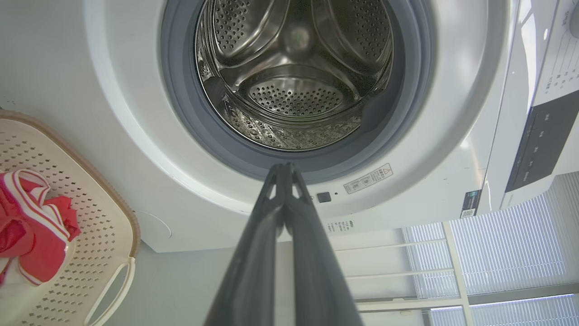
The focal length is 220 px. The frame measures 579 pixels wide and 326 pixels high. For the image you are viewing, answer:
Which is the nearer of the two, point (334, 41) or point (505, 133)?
point (505, 133)

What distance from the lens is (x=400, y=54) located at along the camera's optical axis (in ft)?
0.855

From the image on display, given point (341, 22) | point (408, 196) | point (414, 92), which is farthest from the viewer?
point (341, 22)

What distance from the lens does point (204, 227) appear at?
45.8 centimetres

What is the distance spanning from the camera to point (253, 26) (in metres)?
0.633

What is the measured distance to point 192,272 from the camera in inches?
27.32

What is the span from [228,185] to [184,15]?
26.7 cm

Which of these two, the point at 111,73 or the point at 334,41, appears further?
the point at 334,41

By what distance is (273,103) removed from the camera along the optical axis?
771 mm

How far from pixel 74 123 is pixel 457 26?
1.766 ft

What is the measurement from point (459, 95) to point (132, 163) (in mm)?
495

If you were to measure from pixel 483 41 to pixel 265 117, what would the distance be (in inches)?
23.82

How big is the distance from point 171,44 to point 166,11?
0.037m

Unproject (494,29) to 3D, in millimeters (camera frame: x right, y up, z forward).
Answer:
(216, 133, 223)

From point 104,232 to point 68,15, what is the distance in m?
0.351

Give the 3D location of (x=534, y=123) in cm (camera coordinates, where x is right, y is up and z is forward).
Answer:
(32.5, 4.2, 27.9)

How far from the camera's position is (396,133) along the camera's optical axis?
31.4cm

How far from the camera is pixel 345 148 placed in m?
0.383

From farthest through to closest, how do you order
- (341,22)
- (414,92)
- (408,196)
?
(341,22), (408,196), (414,92)

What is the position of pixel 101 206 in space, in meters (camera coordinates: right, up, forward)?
(-0.331, -0.089, 0.381)

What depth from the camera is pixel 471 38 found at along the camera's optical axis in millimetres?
238

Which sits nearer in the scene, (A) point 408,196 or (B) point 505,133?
(B) point 505,133

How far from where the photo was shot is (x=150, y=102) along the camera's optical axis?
12.82 inches
